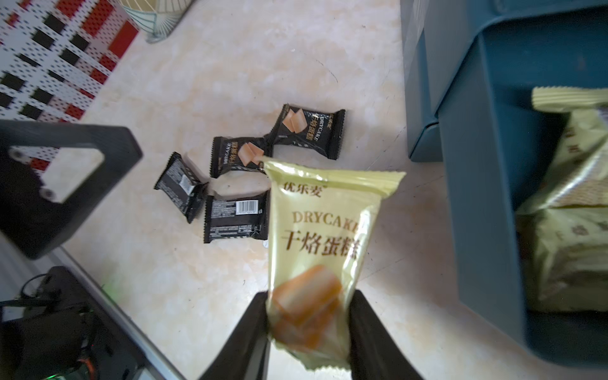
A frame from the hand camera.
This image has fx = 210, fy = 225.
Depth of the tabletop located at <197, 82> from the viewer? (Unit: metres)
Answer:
Approximately 0.330 metres
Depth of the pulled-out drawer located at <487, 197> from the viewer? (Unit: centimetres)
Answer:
Approximately 9.6 centimetres
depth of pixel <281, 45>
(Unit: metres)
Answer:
Approximately 0.308 metres
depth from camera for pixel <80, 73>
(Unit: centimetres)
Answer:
Approximately 40.2 centimetres
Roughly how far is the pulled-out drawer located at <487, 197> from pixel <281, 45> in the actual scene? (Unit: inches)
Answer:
Approximately 12.2 inches
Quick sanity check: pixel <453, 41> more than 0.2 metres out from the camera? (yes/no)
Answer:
No
